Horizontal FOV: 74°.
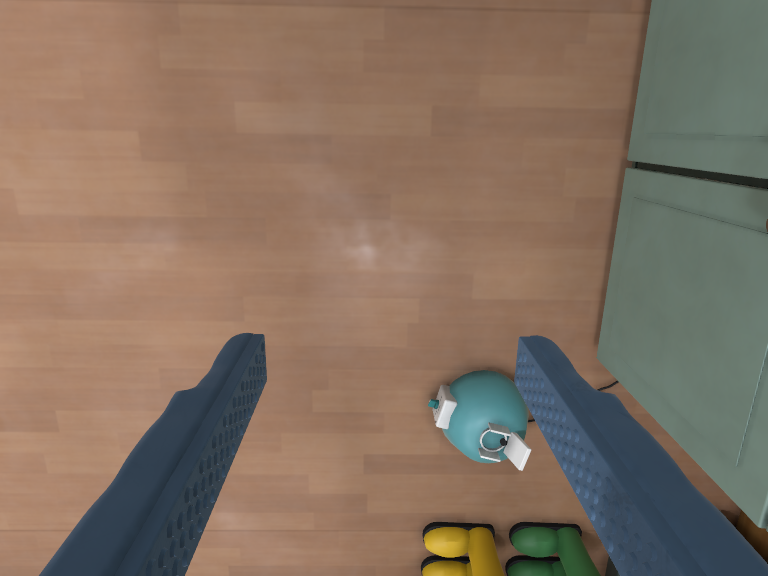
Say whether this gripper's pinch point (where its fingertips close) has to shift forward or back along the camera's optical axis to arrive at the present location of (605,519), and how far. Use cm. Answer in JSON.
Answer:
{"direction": "back", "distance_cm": 6.4}

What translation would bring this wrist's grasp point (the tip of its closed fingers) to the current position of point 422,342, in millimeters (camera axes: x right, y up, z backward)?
(95, -115, -1128)

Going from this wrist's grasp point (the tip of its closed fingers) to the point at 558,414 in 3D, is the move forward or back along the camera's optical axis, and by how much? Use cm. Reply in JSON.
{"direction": "back", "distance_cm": 3.8}

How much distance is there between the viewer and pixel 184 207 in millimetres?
1182

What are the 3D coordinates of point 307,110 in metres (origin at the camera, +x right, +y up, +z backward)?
(-0.168, 0.390, -1.124)

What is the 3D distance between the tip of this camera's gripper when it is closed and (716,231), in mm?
829

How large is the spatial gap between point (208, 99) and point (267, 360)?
630mm

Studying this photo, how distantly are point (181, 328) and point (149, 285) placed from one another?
0.13m

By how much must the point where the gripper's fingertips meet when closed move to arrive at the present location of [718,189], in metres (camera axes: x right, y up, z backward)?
(0.523, 0.178, -0.637)

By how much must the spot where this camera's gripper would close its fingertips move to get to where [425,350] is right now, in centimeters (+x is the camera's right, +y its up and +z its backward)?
(10.3, -13.6, -113.5)

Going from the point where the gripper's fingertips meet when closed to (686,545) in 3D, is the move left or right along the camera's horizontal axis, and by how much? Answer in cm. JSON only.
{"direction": "right", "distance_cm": 4.6}

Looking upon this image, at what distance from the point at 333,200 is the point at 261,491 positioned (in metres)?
0.83

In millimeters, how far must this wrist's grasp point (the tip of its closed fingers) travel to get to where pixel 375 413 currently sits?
1227

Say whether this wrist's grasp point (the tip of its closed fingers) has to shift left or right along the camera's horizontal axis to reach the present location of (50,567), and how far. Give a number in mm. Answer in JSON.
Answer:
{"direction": "left", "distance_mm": 52}

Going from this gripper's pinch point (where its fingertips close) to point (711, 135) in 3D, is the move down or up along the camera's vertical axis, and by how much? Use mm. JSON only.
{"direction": "up", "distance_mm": 268}

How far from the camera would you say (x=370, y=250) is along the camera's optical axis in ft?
4.01

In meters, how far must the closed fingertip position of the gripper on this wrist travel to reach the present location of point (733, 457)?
0.82

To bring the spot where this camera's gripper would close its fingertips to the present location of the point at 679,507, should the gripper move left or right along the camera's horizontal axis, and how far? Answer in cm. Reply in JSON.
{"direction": "right", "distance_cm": 4.9}

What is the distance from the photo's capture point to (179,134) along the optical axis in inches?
44.65

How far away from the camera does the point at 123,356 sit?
4.239 ft
